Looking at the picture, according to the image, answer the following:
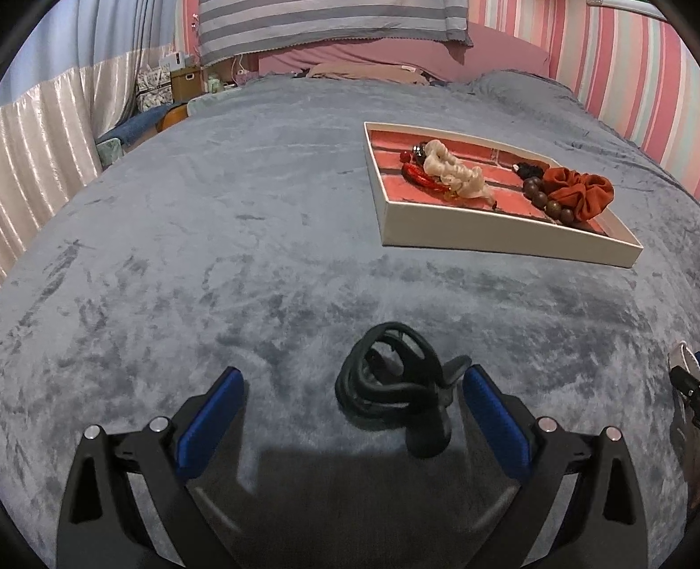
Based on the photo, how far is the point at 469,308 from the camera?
155 mm

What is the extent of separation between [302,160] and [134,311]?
0.25 metres

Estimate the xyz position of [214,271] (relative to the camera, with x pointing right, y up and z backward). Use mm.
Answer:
(-93, 9, -171)

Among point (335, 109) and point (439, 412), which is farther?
point (335, 109)

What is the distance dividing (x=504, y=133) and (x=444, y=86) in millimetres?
1062

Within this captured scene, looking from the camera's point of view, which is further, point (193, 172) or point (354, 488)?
point (193, 172)

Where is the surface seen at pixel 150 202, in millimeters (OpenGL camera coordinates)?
(-231, 95, -245)

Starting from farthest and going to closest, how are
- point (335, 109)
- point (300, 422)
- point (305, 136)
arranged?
point (335, 109) > point (305, 136) > point (300, 422)

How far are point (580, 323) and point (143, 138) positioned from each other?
1.94m

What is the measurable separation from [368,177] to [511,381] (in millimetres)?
232

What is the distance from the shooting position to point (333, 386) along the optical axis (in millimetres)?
123

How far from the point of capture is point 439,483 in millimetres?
90

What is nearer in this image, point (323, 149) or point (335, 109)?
point (323, 149)

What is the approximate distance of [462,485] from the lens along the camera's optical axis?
0.09 m

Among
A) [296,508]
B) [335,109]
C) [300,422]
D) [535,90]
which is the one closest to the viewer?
[296,508]

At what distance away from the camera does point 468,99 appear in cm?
94.9

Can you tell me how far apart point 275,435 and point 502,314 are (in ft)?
0.47

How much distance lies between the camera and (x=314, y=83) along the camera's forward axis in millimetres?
929

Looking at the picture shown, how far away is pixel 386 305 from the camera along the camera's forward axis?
0.512 feet

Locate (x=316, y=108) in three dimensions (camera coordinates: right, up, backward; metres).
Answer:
(-0.079, 0.413, -0.546)

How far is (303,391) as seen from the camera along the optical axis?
0.395 ft

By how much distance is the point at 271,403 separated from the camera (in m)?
0.12

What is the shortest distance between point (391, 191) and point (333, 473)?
0.23m
